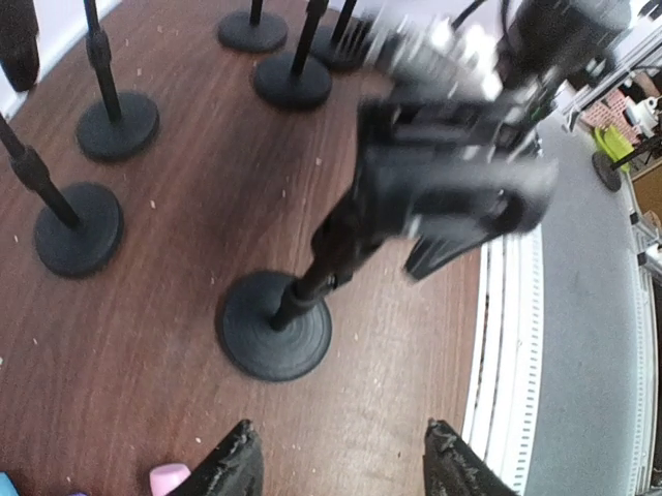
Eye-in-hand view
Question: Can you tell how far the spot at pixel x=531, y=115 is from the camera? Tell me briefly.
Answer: The spot at pixel x=531, y=115 has a depth from the camera of 18.5 cm.

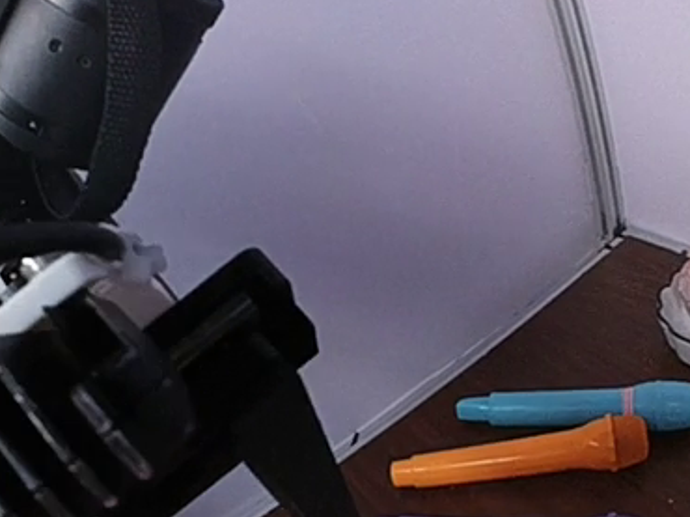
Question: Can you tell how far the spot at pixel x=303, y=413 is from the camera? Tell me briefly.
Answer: The spot at pixel x=303, y=413 has a depth from the camera of 14.2 cm.

